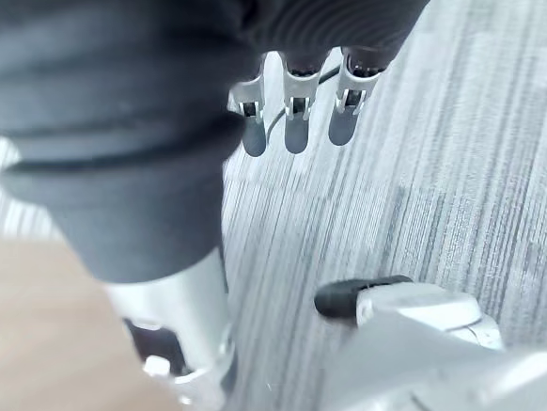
Along the viewing direction, how far away is pixel (6, 276) in meters? A rough figure will do.
about 0.31 metres
Along the viewing direction, how far away is pixel (372, 275) in meters? A rough figure will do.
about 0.56 metres
Along the viewing direction, how far away is pixel (83, 326) in meters? A rough figure will do.
about 0.39 metres
Along the viewing direction, how far away is pixel (314, 330) in meters? A rough figure will do.
about 0.58 metres
Along the viewing direction, how far away is pixel (80, 307) in meters? A rough figure will do.
about 0.39 metres
Along the viewing direction, how far away is pixel (386, 60) in meters? A rough figure will do.
about 0.11 metres
How far is pixel (54, 292) from where the picture was taken in meters? A rough figure will do.
about 0.35 metres
